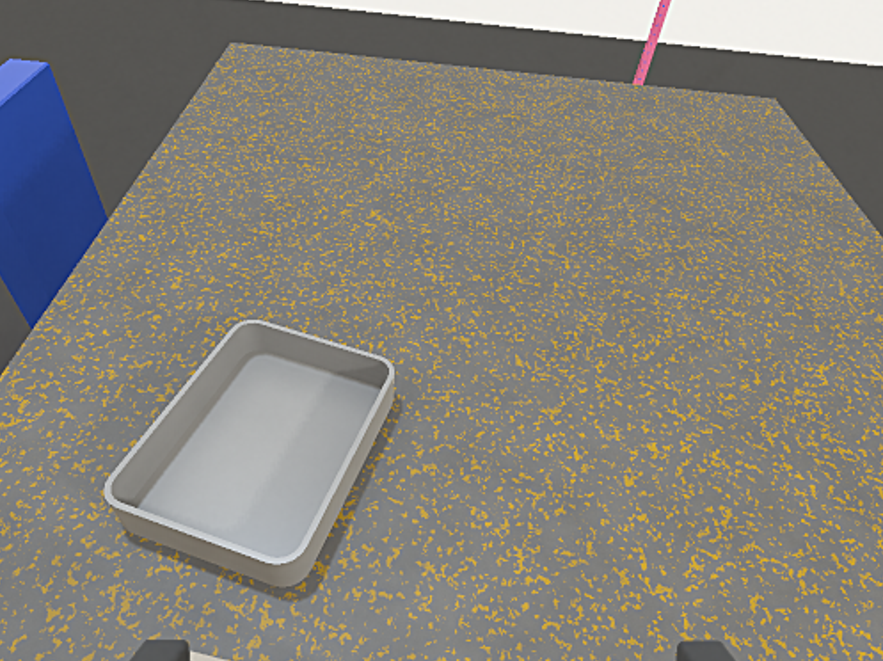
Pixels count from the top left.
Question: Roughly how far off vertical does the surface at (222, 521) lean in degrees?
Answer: 90°

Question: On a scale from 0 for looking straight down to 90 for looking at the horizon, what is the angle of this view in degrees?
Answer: 47°

